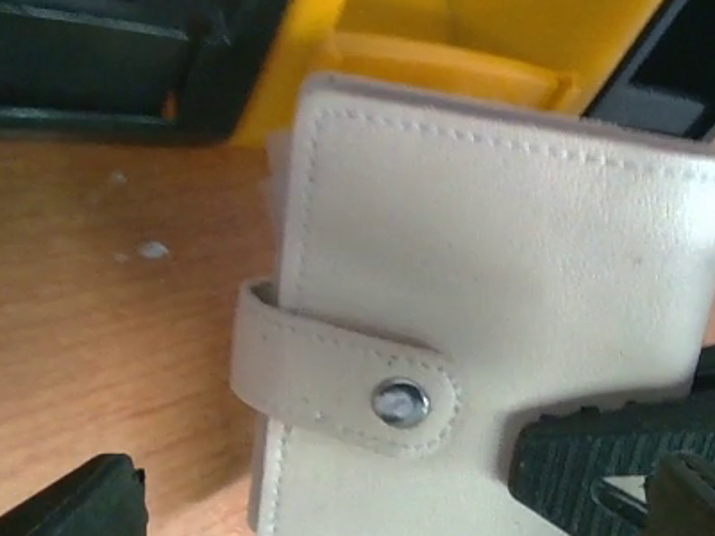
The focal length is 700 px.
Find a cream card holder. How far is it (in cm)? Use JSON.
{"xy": [492, 267], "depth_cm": 12.0}
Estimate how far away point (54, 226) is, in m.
0.149
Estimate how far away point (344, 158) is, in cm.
11.9
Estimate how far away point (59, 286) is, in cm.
14.8
